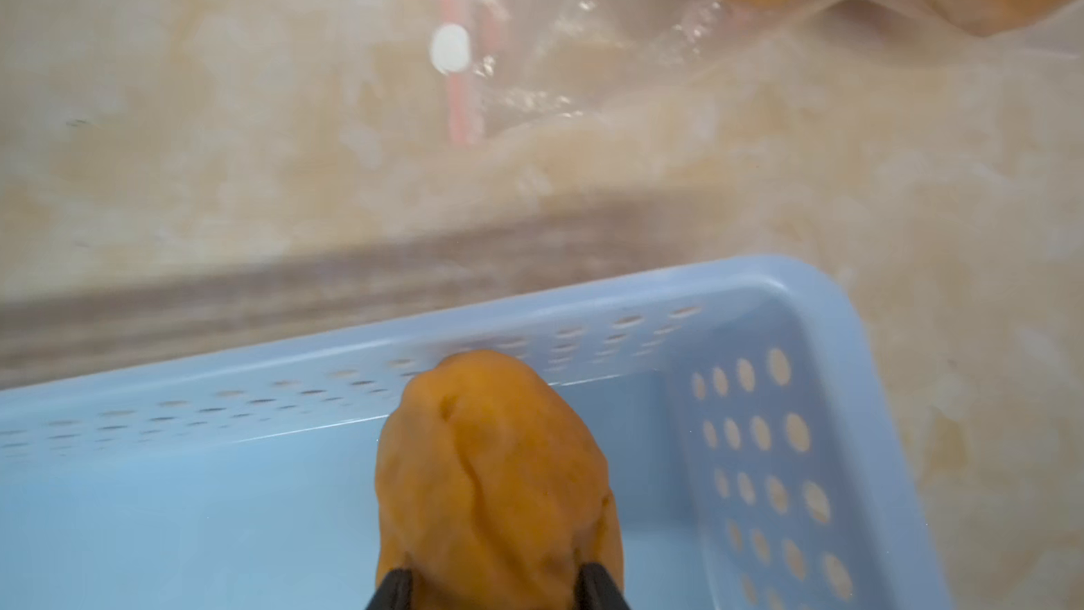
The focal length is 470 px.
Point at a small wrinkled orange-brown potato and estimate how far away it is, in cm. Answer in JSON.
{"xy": [494, 494], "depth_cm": 8.3}
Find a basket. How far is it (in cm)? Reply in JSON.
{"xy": [115, 534], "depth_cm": 17.8}
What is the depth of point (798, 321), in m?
0.10
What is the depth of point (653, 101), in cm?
20.2
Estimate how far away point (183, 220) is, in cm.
20.5
